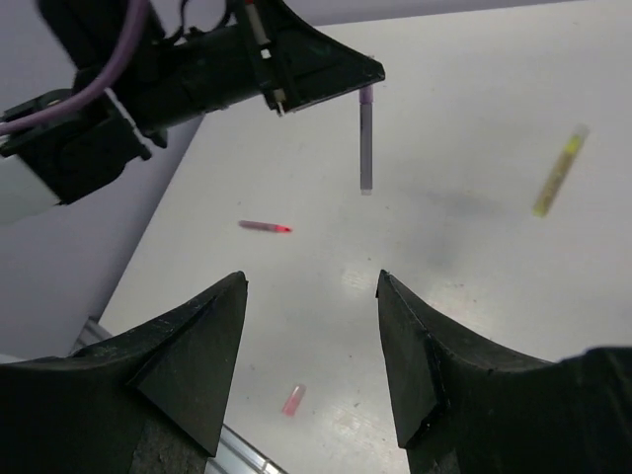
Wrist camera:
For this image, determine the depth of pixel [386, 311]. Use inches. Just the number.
5
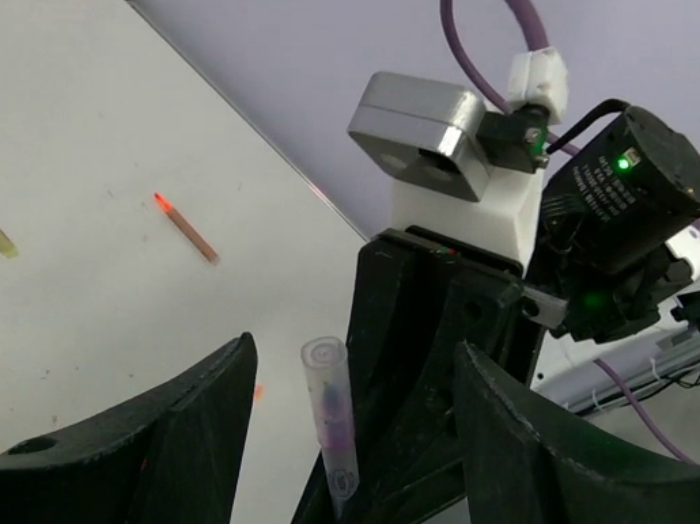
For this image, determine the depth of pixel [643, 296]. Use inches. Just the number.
11
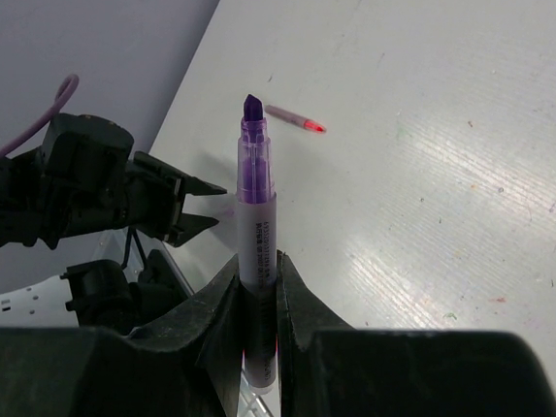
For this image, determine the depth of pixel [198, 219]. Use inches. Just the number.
20
